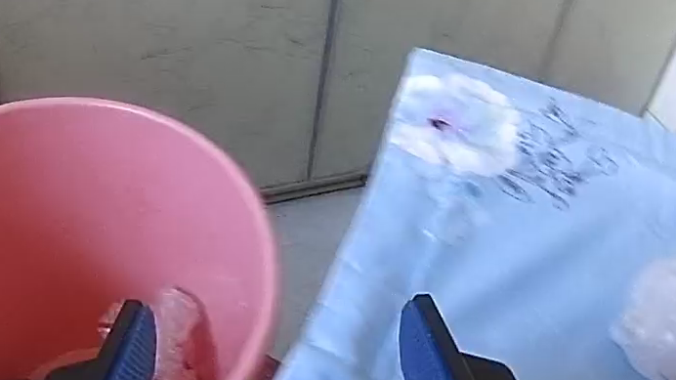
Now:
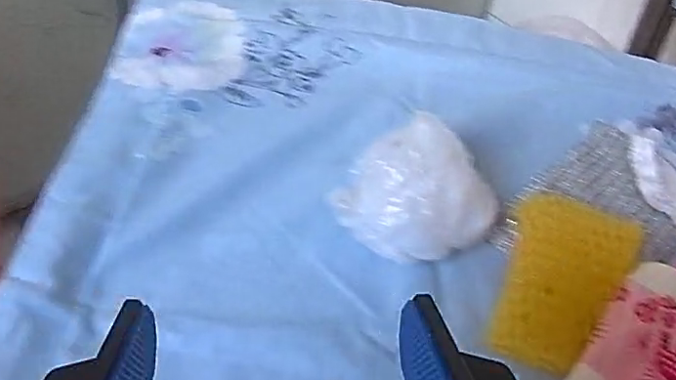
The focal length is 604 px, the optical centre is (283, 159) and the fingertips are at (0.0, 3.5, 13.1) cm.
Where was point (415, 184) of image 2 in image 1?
out of view
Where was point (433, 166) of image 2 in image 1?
out of view
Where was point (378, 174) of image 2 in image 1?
[666, 303]
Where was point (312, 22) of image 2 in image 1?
[575, 125]
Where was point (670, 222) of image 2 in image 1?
out of view
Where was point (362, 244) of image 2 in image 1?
[627, 360]
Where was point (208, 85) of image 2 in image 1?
[486, 171]
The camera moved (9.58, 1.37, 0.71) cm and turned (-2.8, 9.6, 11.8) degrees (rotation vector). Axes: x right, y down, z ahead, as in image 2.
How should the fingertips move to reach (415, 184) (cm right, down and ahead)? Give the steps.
Match in image 1: out of view, so can't triangulate
Depth by eye ≈ 22.5 cm
Right of the camera = (x - centre x) × depth / focal length = (415 - 283) × 22.5 / 604 = 4.9 cm
Down from the camera = (y - centre y) × depth / focal length = (184 - 159) × 22.5 / 604 = 0.9 cm
Offset = (right, down, depth) - fingertips = (4.9, 0.9, 22.5) - (0.0, 3.5, 13.1) = (4.9, -2.6, 9.4) cm
Between the fingers? no
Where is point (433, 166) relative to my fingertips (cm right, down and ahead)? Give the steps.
Match in image 1: out of view, so can't triangulate
Depth by eye ≈ 22.7 cm
Right of the camera = (x - centre x) × depth / focal length = (433 - 283) × 22.7 / 604 = 5.6 cm
Down from the camera = (y - centre y) × depth / focal length = (166 - 159) × 22.7 / 604 = 0.3 cm
Offset = (right, down, depth) - fingertips = (5.6, 0.3, 22.7) - (0.0, 3.5, 13.1) = (5.6, -3.2, 9.6) cm
Between the fingers? no
